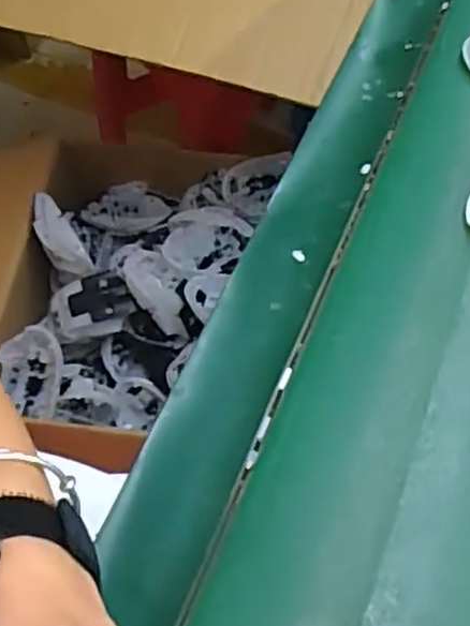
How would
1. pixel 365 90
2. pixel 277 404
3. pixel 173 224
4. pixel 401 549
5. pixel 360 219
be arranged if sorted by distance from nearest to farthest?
pixel 401 549, pixel 277 404, pixel 360 219, pixel 365 90, pixel 173 224

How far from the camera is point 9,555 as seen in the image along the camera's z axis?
248 millimetres

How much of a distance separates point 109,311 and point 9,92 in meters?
0.796

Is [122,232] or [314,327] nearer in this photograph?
[314,327]

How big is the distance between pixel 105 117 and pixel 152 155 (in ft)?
1.740

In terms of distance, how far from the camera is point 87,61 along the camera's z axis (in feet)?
4.538

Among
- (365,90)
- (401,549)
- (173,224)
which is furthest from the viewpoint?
(173,224)

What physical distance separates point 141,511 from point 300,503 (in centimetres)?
7.5

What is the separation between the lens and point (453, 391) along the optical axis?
1.223 ft

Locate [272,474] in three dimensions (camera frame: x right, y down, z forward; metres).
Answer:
(0.019, 0.079, 0.359)

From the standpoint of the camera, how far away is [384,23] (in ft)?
1.627

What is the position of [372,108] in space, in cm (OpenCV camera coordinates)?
(9.1, -13.6, 46.2)

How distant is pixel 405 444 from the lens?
360mm

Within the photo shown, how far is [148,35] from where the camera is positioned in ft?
3.466

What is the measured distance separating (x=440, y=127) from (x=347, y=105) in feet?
0.209

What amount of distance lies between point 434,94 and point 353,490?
0.910 ft

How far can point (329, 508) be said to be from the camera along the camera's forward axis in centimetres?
34.8

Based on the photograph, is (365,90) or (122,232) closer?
(365,90)

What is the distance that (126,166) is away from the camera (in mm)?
948

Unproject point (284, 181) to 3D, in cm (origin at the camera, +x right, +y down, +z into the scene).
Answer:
(3.0, -7.9, 42.7)

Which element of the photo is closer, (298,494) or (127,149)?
(298,494)

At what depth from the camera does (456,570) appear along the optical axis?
33.1 cm

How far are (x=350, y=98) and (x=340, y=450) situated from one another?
0.790ft
